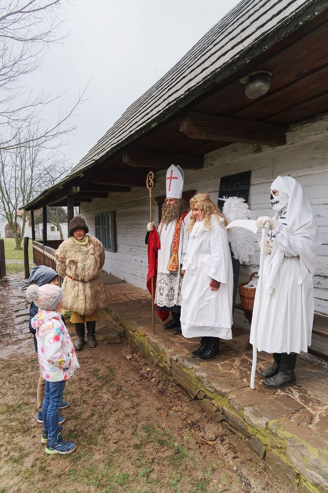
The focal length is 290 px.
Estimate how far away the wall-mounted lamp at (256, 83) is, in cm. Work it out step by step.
Edge pixels: (240, 80), (271, 80)
Physical span ≈ 23.8 cm
Span in pixels = 271 - 240 = 31 px
Depth = focal length · physical span / span in pixels = 290 · 23.8 / 31 = 222.6 cm
